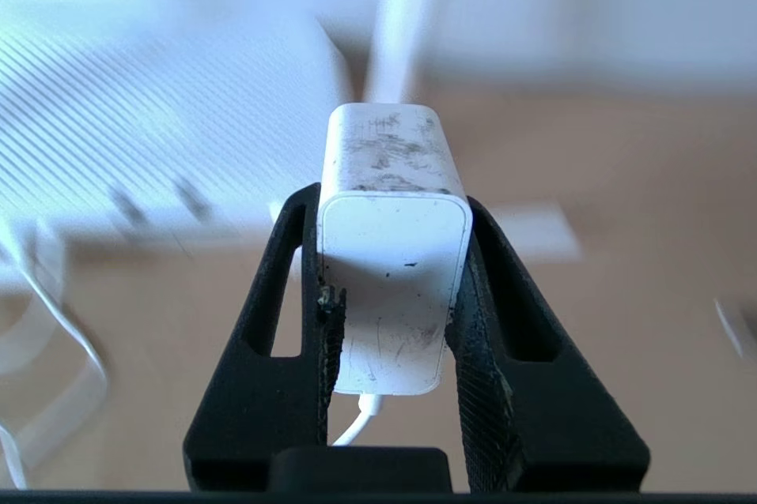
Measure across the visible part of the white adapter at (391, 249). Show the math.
True size ≈ 2.9 cm
Edges: (318, 248), (466, 252)
Apparent size = √((466 - 318)² + (252 - 248)²) = 148 px
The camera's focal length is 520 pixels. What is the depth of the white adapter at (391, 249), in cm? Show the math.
Distance from the camera = focal length · true size / apparent size = 520 · 2.9 / 148 = 10.2 cm
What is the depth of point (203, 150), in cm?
26.5
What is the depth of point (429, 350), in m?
0.12
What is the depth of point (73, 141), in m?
0.26
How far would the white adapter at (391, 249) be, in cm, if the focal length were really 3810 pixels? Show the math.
Distance from the camera = focal length · true size / apparent size = 3810 · 2.9 / 148 = 74.7 cm
